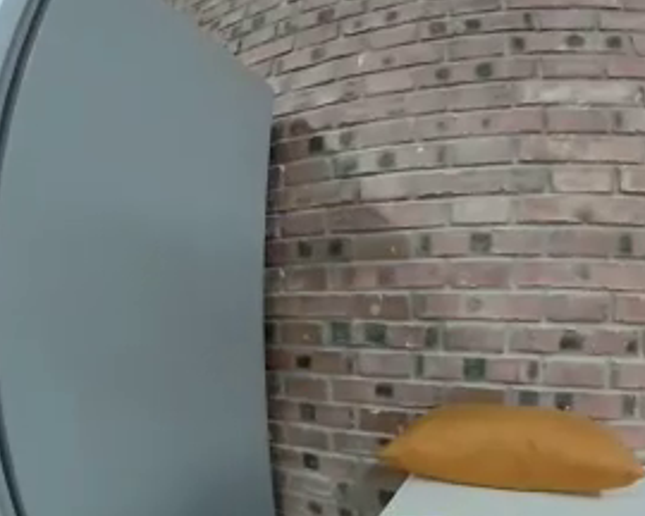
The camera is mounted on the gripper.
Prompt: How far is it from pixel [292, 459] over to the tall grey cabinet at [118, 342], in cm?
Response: 50.8

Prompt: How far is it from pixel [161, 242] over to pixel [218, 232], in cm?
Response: 12.7

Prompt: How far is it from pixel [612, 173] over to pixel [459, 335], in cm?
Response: 42.0

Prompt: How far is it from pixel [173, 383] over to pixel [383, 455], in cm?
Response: 34.4

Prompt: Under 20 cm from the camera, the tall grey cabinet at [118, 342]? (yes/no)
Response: No

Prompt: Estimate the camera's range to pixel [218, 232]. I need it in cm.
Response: 66.4

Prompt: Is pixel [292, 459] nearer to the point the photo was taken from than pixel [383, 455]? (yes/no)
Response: No

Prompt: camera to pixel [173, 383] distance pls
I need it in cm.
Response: 53.9

